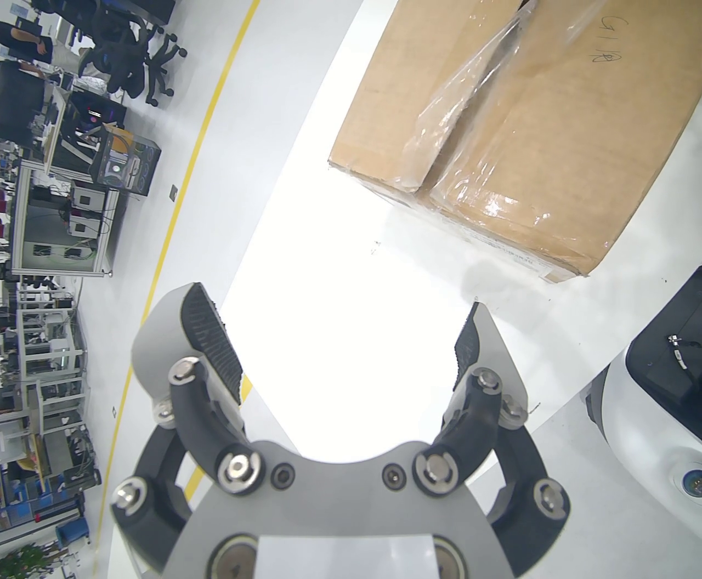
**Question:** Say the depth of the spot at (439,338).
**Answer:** 0.4 m

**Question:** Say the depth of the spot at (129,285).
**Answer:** 2.7 m

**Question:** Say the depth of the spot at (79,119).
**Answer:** 2.2 m

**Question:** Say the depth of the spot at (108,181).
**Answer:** 2.2 m

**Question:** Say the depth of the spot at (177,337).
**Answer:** 0.1 m

